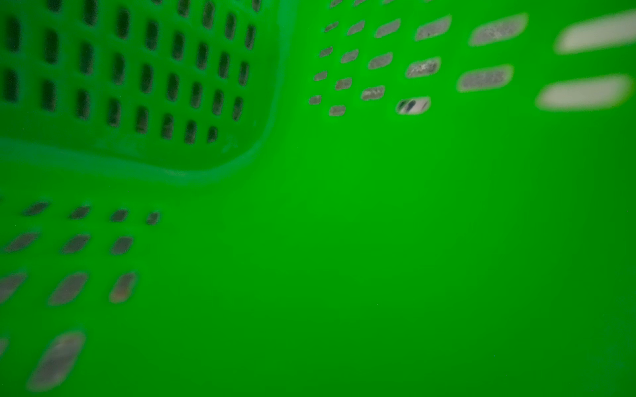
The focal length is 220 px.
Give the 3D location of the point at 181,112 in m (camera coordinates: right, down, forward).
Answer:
(-0.053, -0.029, 0.084)

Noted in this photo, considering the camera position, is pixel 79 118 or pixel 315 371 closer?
pixel 315 371

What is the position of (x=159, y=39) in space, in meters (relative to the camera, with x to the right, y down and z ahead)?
(-0.053, -0.048, 0.073)

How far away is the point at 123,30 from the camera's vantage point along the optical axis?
0.069 m

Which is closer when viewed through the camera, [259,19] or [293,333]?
[293,333]

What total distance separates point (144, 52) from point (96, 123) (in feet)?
0.086

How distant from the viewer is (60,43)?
63 mm

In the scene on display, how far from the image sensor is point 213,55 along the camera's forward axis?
8.4 centimetres

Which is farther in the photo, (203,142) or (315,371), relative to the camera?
(203,142)

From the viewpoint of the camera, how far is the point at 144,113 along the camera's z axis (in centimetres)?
7.8

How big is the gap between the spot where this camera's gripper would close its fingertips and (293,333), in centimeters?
4.6

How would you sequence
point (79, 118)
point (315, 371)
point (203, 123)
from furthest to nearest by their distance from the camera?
point (203, 123), point (79, 118), point (315, 371)

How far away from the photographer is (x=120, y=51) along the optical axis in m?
0.069

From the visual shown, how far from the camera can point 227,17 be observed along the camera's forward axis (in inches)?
3.28

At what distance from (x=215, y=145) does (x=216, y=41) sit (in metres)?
0.036

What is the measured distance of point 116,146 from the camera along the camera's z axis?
0.247 feet

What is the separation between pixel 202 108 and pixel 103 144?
3.3 centimetres

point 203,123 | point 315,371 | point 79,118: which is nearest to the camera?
point 315,371

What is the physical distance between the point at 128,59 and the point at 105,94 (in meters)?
0.013

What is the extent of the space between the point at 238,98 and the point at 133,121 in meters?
0.037

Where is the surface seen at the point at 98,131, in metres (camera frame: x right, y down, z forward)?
(-0.072, -0.019, 0.072)

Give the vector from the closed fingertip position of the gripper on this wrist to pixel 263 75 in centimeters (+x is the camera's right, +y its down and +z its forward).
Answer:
(-2.5, -9.9, 0.2)

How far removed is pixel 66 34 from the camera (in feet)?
0.205

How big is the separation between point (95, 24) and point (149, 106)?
2.2cm

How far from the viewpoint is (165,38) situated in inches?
2.91
